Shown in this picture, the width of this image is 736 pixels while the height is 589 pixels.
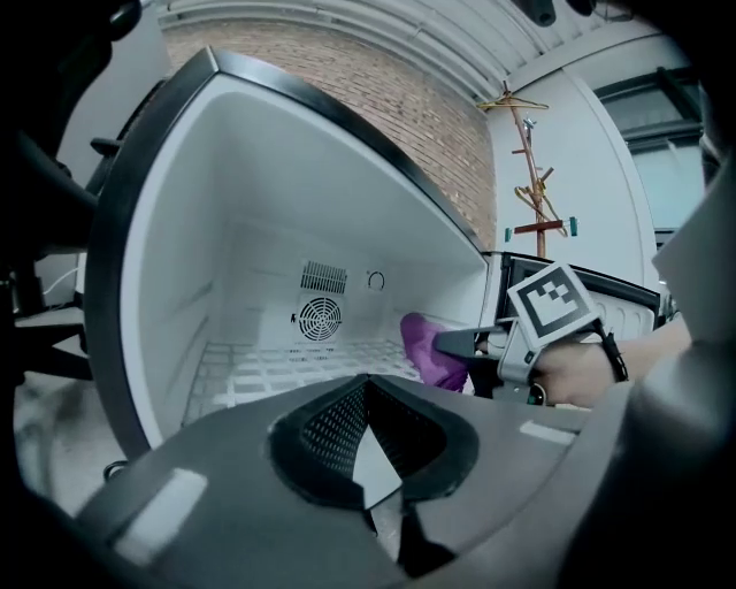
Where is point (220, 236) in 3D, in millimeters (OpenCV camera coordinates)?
(-198, -75, 187)

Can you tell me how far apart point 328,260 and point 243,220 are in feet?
0.50

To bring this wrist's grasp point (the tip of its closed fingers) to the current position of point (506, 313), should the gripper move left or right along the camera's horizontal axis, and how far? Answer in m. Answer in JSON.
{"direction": "right", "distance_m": 0.211}

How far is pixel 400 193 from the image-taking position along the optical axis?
0.410 feet

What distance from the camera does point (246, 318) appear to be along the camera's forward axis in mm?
232

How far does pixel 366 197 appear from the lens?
0.459 feet

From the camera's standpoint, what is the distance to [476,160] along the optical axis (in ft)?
3.55

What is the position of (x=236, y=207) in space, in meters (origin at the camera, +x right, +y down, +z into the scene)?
(-0.171, -0.111, 0.182)

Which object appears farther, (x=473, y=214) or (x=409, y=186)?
(x=473, y=214)

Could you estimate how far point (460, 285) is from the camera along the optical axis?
28.8 centimetres

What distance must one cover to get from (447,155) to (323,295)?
1.31m

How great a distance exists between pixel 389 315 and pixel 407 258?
14.8cm

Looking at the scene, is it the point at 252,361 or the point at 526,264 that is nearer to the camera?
the point at 252,361

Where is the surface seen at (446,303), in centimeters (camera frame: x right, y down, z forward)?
(14.8, 2.0, 30.6)

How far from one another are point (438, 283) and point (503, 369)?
0.708ft

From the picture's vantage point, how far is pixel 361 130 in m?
0.08

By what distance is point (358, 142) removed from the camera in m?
0.08

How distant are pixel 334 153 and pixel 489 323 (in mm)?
309

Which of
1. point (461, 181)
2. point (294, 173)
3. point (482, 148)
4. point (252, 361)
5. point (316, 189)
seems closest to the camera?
point (294, 173)

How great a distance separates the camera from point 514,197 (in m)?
1.06

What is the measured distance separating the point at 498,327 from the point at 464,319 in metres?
0.13

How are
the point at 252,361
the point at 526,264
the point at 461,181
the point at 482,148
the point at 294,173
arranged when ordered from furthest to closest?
the point at 482,148 > the point at 461,181 > the point at 526,264 > the point at 252,361 > the point at 294,173

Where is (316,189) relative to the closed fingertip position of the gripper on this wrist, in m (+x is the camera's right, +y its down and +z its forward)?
(-0.052, -0.144, 0.026)

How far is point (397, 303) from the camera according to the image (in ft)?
1.30

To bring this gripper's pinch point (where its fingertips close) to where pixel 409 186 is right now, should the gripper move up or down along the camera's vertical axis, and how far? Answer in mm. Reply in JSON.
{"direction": "up", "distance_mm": 133}

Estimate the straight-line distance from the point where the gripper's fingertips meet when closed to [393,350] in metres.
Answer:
0.26

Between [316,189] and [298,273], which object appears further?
[298,273]
